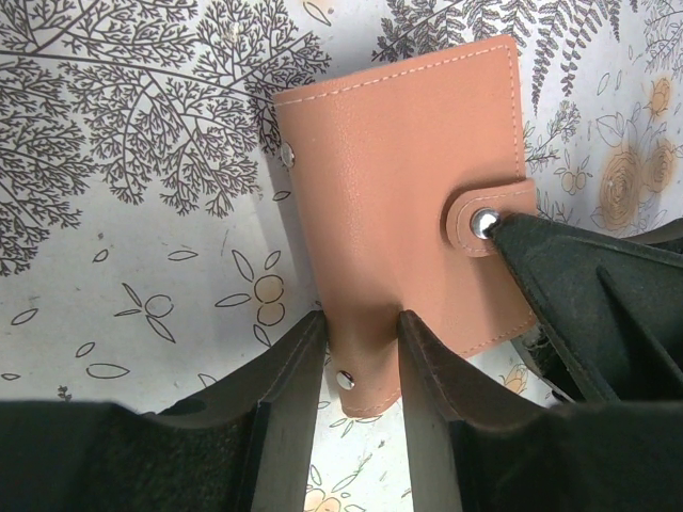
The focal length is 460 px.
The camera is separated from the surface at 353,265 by 5 inches.
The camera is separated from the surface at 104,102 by 4 inches.
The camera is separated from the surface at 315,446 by 6 inches.
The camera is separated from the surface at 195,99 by 5 inches.
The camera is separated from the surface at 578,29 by 8 inches.
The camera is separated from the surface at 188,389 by 5 inches.
